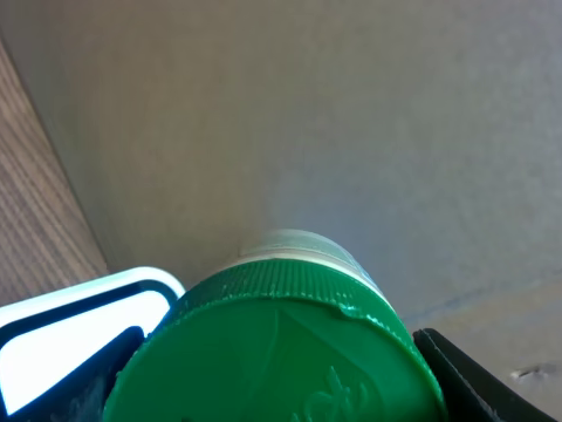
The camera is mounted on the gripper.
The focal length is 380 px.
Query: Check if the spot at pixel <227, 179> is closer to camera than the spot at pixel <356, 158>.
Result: No.
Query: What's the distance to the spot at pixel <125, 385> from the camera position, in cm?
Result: 6.5 centimetres.
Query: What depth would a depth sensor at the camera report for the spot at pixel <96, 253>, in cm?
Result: 28.2 centimetres.
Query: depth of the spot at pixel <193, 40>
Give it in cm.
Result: 25.0 centimetres.
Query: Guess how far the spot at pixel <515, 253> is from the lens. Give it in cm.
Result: 18.6 centimetres.
